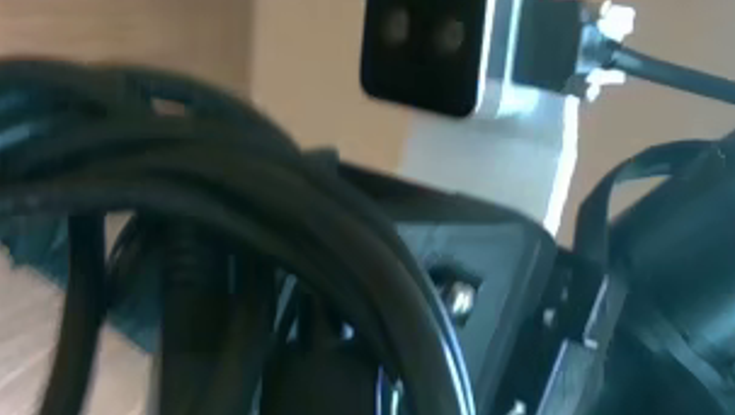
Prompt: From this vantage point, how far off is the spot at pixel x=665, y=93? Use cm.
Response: 79.6 cm

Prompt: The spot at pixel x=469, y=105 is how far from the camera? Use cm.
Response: 18.8 cm

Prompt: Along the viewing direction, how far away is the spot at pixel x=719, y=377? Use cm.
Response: 23.5 cm

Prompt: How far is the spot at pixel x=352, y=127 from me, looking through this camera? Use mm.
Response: 846 mm

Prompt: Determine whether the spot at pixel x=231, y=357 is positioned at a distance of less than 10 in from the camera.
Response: Yes

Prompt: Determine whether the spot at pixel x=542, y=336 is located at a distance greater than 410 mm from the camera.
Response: No

